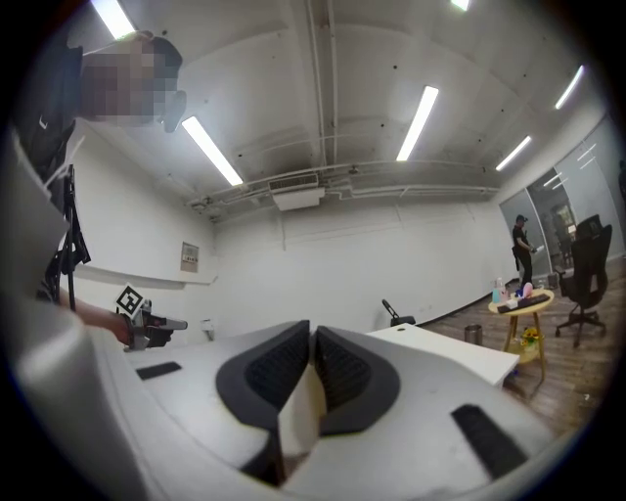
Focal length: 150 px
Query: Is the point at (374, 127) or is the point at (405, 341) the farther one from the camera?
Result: the point at (374, 127)
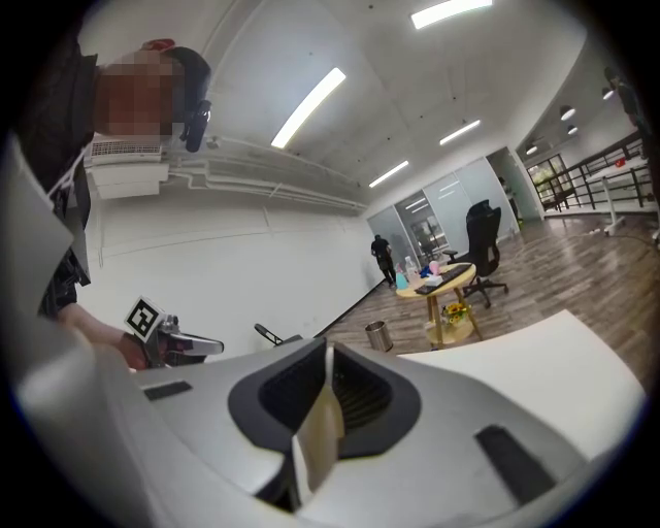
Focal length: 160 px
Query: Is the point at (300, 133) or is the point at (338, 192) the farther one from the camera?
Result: the point at (338, 192)
